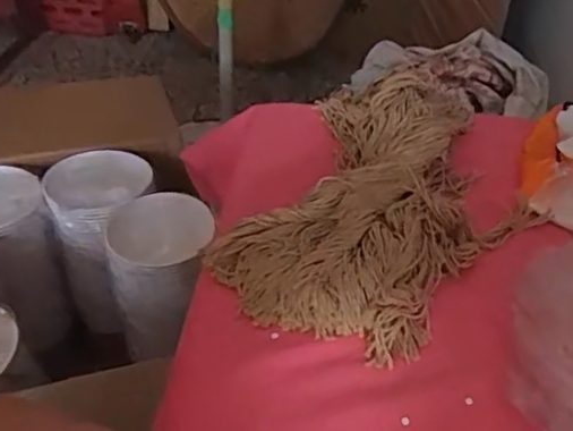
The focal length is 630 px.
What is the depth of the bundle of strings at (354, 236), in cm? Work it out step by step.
Endpoints: (467, 103), (257, 326)
True size: about 27.3 cm
Size in pixels = sqrt((467 - 257)^2 + (326 - 103)^2) = 306 px
Depth = focal length * true size / size in pixels = 630 * 27.3 / 306 = 56.2 cm
